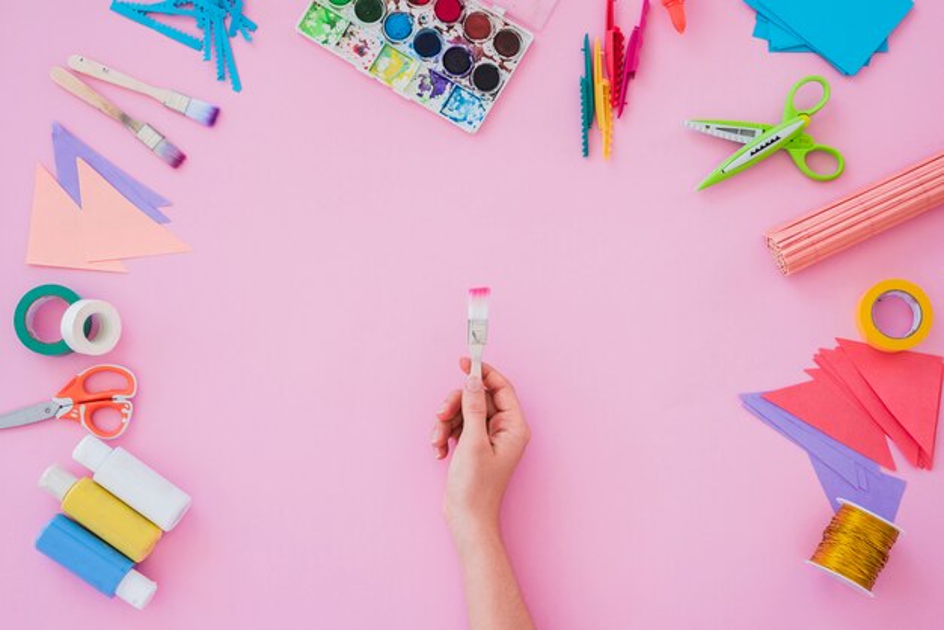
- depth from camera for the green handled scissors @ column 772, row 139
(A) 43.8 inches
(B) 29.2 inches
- (A)
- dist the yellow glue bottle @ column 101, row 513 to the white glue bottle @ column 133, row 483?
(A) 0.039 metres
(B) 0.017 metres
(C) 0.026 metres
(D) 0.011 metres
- (A)
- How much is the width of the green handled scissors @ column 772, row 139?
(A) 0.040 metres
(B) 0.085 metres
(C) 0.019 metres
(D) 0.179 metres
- (B)
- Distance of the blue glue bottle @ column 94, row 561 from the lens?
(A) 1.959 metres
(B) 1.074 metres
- (B)
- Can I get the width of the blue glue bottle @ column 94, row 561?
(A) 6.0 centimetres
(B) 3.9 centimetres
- (B)
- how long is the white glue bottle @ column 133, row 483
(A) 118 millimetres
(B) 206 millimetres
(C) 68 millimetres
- (A)
